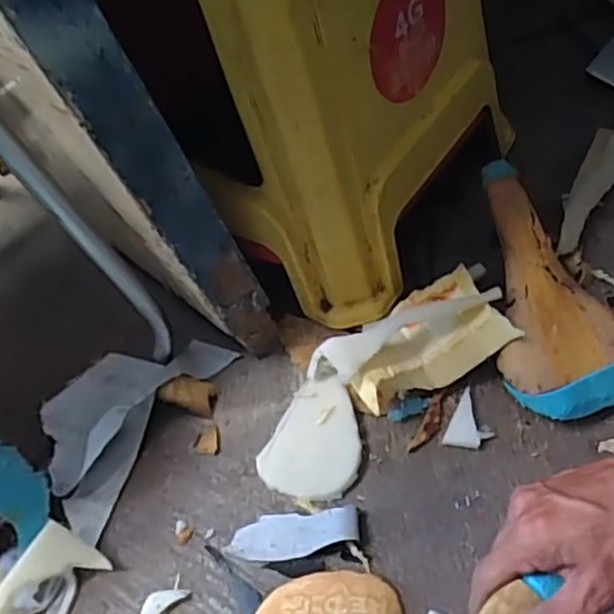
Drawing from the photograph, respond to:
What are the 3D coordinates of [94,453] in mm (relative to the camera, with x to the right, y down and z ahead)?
(-198, 139, 695)

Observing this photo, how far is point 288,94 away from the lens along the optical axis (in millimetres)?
530

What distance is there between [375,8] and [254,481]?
44.9cm

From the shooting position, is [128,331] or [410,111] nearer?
[410,111]

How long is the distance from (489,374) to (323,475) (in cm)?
19.0

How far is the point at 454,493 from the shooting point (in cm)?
62.1

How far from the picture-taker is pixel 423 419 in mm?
664

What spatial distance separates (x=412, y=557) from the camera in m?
0.603

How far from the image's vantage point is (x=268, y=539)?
63.9 cm

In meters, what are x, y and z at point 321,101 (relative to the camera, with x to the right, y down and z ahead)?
(0.014, -0.168, 0.544)

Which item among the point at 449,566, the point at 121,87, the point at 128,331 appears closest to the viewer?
the point at 121,87

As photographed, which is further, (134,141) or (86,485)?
(86,485)

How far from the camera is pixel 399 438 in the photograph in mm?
661

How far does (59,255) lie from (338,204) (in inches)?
15.63

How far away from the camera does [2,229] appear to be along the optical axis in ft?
3.063

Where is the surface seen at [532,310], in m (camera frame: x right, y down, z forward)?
(0.225, 0.003, 0.641)

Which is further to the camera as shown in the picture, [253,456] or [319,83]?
[253,456]

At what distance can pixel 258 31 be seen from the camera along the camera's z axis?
0.483 m

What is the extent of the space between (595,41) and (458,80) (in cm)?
38.0

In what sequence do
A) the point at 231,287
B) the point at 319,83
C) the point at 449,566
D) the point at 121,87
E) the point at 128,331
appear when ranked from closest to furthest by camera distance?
the point at 121,87, the point at 319,83, the point at 449,566, the point at 231,287, the point at 128,331

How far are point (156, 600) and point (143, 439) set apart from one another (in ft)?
0.515

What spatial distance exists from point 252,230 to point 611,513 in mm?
425

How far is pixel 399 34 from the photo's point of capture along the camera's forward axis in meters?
0.572
